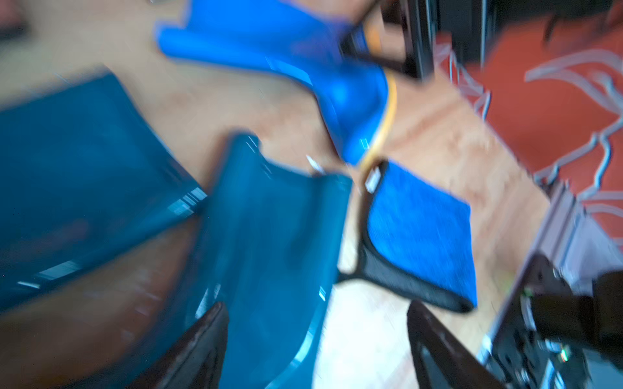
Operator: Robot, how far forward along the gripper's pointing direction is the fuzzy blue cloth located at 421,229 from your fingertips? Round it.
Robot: 16 cm
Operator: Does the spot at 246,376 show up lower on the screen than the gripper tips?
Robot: yes
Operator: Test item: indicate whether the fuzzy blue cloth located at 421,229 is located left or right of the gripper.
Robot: right
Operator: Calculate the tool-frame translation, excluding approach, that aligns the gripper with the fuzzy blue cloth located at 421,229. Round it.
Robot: right: 14 cm; down: 8 cm
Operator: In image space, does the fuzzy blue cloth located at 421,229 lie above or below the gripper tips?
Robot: above
